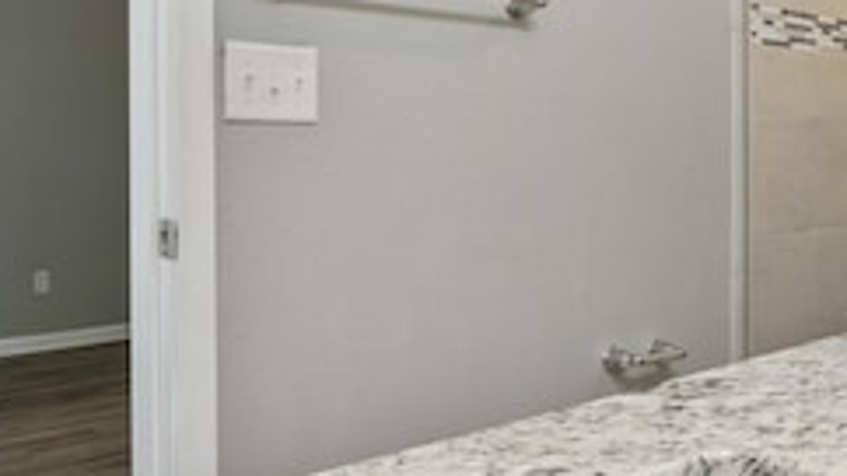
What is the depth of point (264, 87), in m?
1.665
